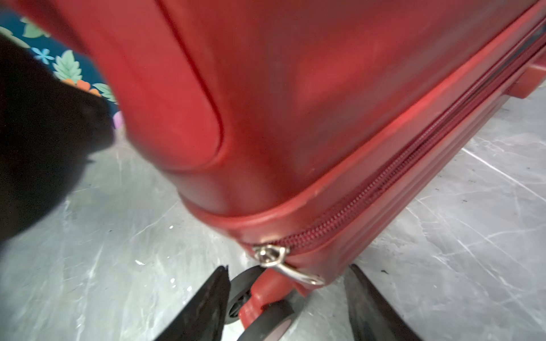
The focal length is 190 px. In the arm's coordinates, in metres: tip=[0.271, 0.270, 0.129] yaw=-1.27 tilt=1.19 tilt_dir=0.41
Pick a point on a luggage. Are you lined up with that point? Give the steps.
Luggage: pixel (300, 110)
Spot straight below the gripper: (314, 304)
Offset right in the image ≈ 0.024 m (as if seen from straight overhead; perspective puts the point's pixel left of the landing spot)
Offset up in the image ≈ 0.019 m
Image right, in the arm's axes = (cos(yaw), sin(yaw)) = (cos(-1.27), sin(-1.27)) = (0.296, -0.955)
Image up, in the arm's axes = (-sin(yaw), cos(yaw)) = (0.955, 0.296)
Move = offset right × image right + offset up × image up = 0.024 × (0.296, -0.955) + 0.019 × (0.955, 0.296) = (0.025, -0.017) m
New position = tip + move = (0.271, 0.270) + (0.025, -0.017) = (0.296, 0.253) m
Distance to move = √(0.025² + (-0.017)²) = 0.030 m
Lined up (within 0.02 m)? 0.030 ≥ 0.02, so no
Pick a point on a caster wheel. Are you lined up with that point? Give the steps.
Caster wheel: pixel (241, 283)
Spot straight below the gripper: (314, 304)
Offset right in the image ≈ -0.050 m
Offset up in the image ≈ 0.009 m
Image right, in the arm's axes = (cos(yaw), sin(yaw)) = (cos(-1.27), sin(-1.27)) = (0.296, -0.955)
Image up, in the arm's axes = (-sin(yaw), cos(yaw)) = (0.955, 0.296)
Move = offset right × image right + offset up × image up = -0.050 × (0.296, -0.955) + 0.009 × (0.955, 0.296) = (-0.006, 0.050) m
New position = tip + move = (0.271, 0.270) + (-0.006, 0.050) = (0.265, 0.320) m
Distance to move = √((-0.006)² + 0.050²) = 0.050 m
Lined up (within 0.02 m)? 0.050 ≥ 0.02, so no
